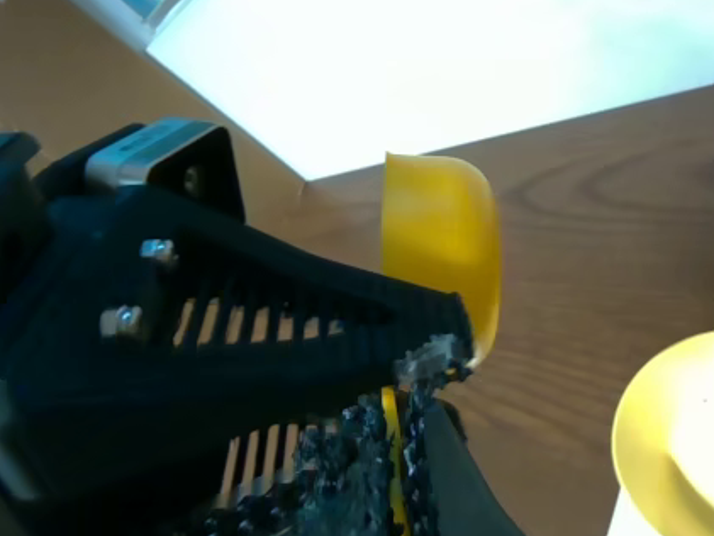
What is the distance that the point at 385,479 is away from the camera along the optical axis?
73 mm

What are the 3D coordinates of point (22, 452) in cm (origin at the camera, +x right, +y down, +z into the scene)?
(-4.6, 2.5, 7.8)

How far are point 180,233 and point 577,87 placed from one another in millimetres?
545

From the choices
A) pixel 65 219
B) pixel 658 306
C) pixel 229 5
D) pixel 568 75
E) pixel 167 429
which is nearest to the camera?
pixel 167 429

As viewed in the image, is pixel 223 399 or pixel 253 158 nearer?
pixel 223 399

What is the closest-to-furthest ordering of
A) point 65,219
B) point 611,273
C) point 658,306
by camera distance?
1. point 65,219
2. point 658,306
3. point 611,273

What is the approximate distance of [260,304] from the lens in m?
0.118

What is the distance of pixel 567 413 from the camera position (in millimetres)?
424

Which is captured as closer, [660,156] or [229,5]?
[660,156]

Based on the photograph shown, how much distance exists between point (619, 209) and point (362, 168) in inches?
19.37

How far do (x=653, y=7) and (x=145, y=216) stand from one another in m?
0.487

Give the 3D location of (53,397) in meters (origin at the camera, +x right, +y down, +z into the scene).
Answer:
(-0.041, 0.018, 0.077)

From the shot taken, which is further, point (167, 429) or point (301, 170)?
point (301, 170)

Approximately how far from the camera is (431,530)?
62 mm

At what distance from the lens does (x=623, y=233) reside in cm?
47.5

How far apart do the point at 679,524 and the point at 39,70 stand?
0.916m

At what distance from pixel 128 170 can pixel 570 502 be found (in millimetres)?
376

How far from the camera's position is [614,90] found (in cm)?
53.8

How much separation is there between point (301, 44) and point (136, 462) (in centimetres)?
69.0

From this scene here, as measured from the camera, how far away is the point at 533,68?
1.839 ft

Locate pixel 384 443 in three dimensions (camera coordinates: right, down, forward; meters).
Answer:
(0.004, 0.027, 0.085)

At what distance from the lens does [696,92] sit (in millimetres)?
497

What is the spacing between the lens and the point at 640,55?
48.7 cm
